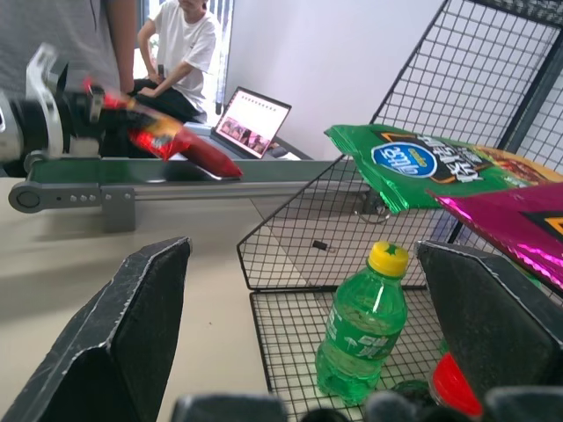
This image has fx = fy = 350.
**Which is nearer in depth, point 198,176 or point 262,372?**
point 262,372

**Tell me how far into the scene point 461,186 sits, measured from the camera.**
10.1 inches

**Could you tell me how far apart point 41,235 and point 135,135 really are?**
6.9 inches

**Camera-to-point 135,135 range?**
16.7 inches

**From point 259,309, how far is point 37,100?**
12.1 inches

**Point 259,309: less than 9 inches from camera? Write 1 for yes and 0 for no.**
0

